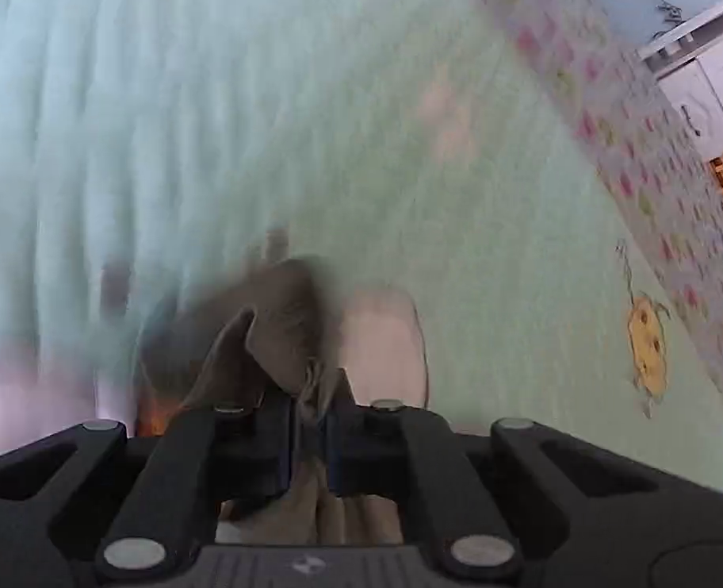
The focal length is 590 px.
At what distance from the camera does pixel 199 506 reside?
0.07 m

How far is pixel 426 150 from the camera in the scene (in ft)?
1.03

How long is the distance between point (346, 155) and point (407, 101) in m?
0.08

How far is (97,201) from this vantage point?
0.17m

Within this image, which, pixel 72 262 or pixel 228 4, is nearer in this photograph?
pixel 72 262

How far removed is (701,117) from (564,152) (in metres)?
1.73

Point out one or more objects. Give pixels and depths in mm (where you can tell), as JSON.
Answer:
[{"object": "bedspread", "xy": [1, 18], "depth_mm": 155}, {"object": "olive cloth", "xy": [276, 327]}]

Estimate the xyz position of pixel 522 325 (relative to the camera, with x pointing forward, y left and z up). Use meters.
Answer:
(0.327, -0.091, -0.019)

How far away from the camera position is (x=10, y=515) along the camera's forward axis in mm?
62

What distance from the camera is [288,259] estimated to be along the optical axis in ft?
0.71

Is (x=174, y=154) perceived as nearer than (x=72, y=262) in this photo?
No

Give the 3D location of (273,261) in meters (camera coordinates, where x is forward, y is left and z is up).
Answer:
(0.210, 0.032, 0.012)

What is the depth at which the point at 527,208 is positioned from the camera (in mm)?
383

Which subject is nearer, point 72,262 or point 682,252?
point 72,262

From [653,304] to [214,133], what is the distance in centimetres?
49.5

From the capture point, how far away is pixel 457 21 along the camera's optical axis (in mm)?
422

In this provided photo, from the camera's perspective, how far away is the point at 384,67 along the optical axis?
31.3cm

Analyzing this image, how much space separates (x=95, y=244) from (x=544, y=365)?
257 millimetres
